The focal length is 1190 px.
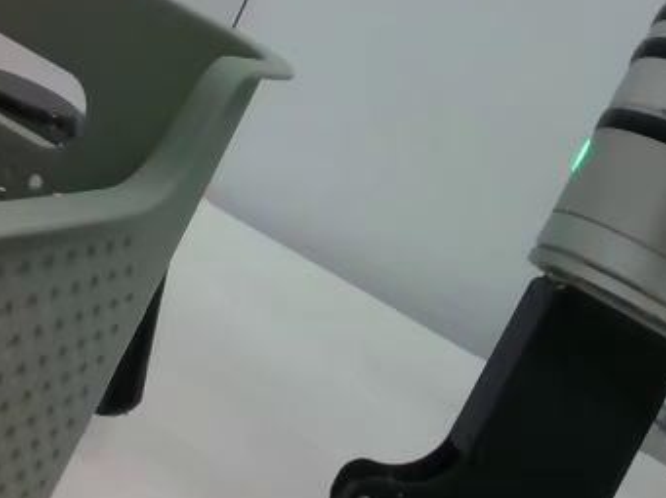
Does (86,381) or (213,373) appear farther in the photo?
(213,373)

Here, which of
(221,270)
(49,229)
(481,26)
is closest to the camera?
(49,229)

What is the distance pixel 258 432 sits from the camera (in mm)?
585

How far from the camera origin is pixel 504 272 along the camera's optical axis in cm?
92.1

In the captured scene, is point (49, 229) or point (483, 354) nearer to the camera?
point (49, 229)

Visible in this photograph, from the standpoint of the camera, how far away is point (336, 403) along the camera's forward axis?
0.669m

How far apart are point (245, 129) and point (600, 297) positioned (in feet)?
2.212

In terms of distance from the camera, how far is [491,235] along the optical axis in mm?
921

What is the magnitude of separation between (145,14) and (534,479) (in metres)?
0.186

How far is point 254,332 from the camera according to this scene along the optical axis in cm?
71.3

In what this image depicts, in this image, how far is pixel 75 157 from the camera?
1.278 ft

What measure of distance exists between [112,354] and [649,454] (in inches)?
25.45

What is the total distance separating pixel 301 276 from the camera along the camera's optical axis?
870mm

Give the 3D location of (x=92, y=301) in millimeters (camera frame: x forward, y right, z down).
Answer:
(304, -60, 13)

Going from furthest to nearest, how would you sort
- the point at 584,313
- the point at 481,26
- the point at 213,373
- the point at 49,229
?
the point at 481,26, the point at 213,373, the point at 584,313, the point at 49,229

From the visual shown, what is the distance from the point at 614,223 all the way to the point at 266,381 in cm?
35.7

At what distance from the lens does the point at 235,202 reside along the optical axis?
98.1 centimetres

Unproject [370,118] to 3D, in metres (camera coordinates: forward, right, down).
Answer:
(0.940, 0.029, -0.104)

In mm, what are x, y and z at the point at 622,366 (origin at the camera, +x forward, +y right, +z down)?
(329, 80, 33)

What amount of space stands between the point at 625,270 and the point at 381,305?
1.906ft

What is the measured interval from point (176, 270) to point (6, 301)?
1.642 feet

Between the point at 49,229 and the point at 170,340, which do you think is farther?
the point at 170,340

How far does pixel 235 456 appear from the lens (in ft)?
1.809
